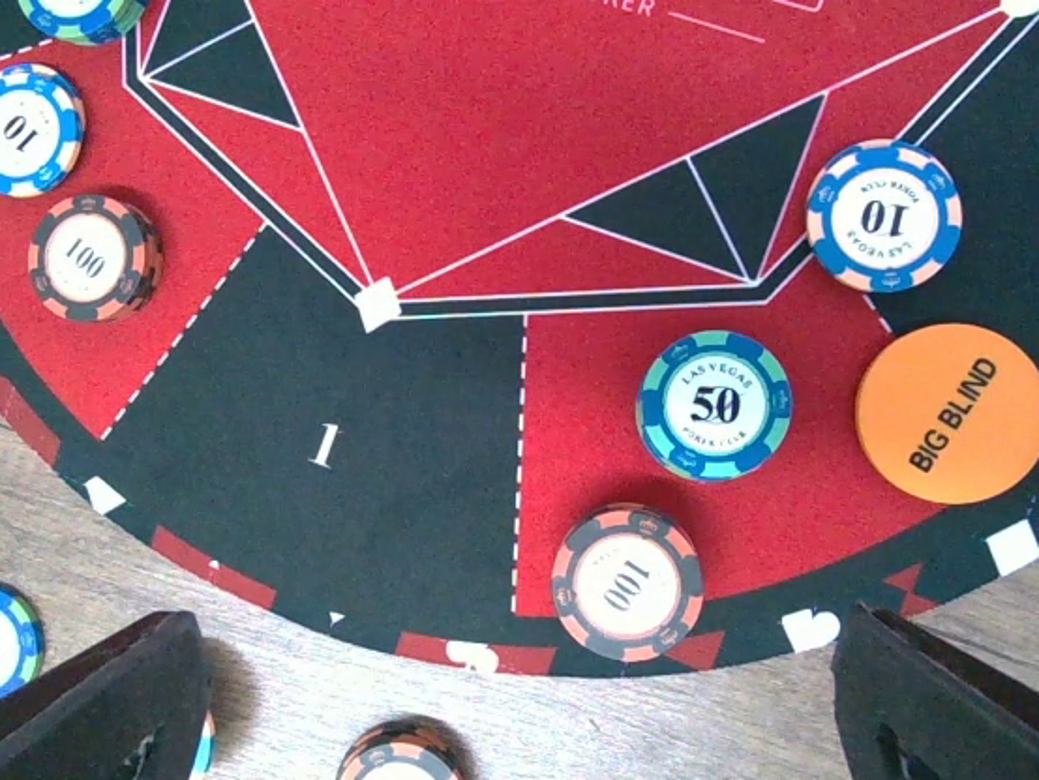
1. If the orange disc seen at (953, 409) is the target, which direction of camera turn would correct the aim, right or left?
right
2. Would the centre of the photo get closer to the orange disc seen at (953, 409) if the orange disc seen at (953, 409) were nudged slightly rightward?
no
